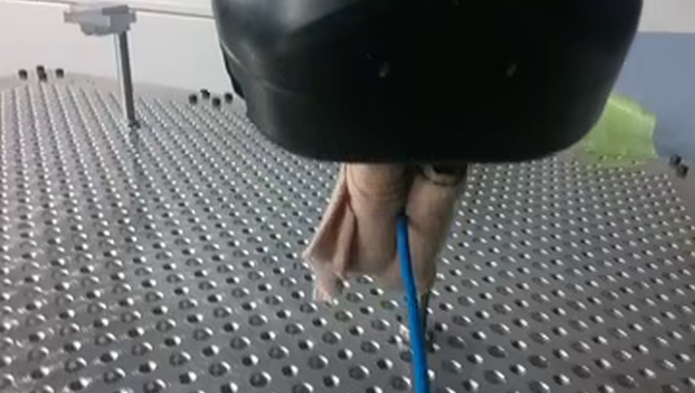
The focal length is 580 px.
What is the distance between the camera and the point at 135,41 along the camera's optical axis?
48.08 inches

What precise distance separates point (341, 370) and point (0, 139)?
0.423m

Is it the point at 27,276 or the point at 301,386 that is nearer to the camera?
the point at 301,386

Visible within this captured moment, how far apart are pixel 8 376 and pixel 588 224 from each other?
0.377 m

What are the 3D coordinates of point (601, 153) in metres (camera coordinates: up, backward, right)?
(0.044, -0.598, 0.260)

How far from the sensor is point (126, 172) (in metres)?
0.478

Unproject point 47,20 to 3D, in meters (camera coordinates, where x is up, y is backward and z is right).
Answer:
(0.368, -1.259, -0.628)

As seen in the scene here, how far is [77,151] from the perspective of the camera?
0.515 metres

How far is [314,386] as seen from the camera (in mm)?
258

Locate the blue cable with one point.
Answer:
[414,345]

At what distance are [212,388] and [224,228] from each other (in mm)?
157

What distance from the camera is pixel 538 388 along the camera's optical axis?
0.269 meters

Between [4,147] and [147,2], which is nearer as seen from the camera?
[4,147]

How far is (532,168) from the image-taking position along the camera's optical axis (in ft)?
1.793

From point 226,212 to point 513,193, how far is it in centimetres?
23.5

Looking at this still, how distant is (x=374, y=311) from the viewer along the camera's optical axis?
31.5 cm

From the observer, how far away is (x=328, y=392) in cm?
25.5

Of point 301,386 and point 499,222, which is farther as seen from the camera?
point 499,222
